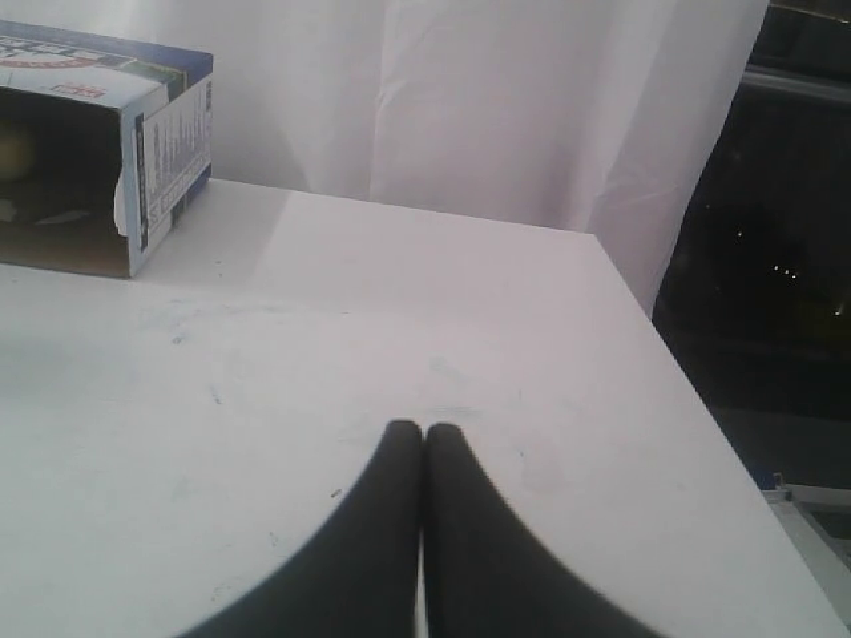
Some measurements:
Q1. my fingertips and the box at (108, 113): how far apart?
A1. 0.417m.

